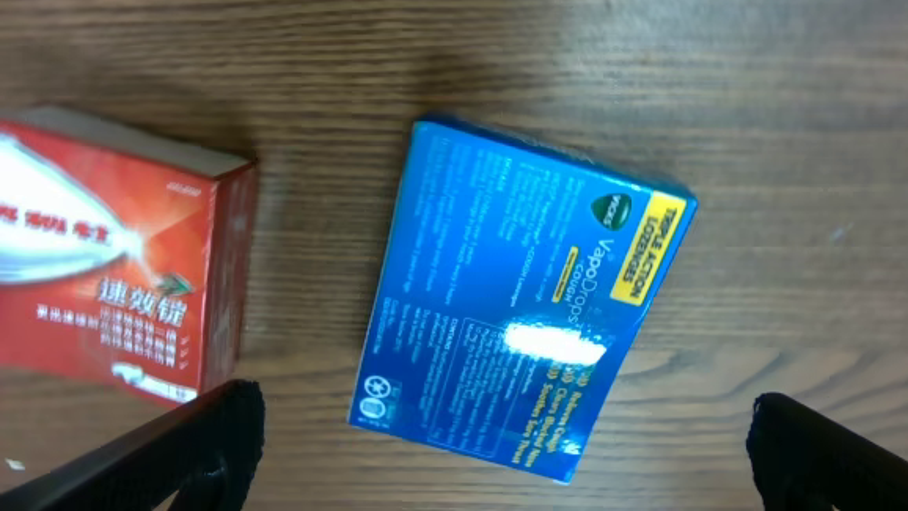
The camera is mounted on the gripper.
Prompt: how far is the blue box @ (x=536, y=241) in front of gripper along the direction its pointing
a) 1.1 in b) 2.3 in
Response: b

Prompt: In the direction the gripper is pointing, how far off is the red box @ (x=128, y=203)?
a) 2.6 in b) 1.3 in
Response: a

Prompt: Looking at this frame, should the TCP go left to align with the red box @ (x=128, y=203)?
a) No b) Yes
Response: b

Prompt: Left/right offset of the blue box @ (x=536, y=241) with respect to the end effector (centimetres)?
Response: 1.0 cm right.

